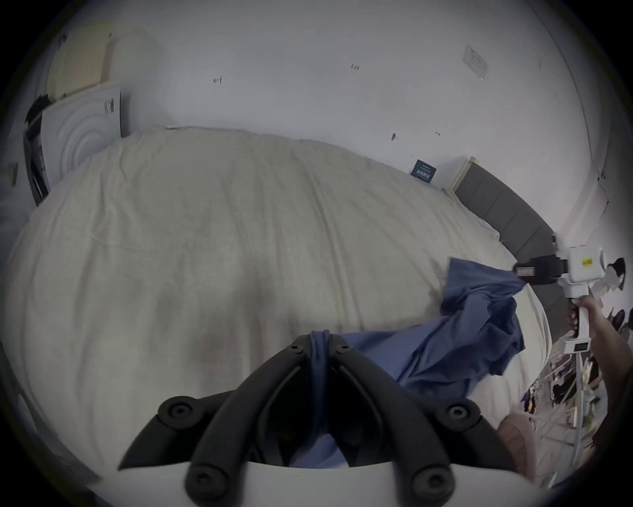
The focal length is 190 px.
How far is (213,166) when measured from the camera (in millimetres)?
393

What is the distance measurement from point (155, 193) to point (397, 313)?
1.624 ft

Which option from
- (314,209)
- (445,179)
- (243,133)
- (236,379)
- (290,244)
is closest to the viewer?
(236,379)

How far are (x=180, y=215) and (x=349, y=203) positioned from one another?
362mm

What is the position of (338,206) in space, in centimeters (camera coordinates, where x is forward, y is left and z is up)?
(40.6, -4.7, 10.5)

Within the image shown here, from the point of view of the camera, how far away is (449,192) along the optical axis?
3.126ft

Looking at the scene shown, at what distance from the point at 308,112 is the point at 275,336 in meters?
0.984

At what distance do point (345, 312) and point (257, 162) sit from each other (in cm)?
45.1

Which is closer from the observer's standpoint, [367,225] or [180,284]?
[180,284]

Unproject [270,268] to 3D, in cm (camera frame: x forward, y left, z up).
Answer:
(24.5, 6.2, -1.9)

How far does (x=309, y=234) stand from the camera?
0.314m

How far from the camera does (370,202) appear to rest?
1.575 ft

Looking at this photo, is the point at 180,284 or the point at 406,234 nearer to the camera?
the point at 180,284

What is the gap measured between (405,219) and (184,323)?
1.743 ft

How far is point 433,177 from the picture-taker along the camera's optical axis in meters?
1.051

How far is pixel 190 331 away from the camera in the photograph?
0.160 m

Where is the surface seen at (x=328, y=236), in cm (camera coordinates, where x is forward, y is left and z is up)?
(32.5, -2.0, 3.1)

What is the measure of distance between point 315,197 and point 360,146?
2.413ft

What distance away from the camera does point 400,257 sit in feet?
1.155

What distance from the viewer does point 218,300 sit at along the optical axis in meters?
0.194

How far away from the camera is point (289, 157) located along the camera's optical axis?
0.555 metres

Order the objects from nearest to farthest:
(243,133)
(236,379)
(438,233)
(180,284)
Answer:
(236,379)
(180,284)
(438,233)
(243,133)

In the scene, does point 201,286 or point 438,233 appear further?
point 438,233
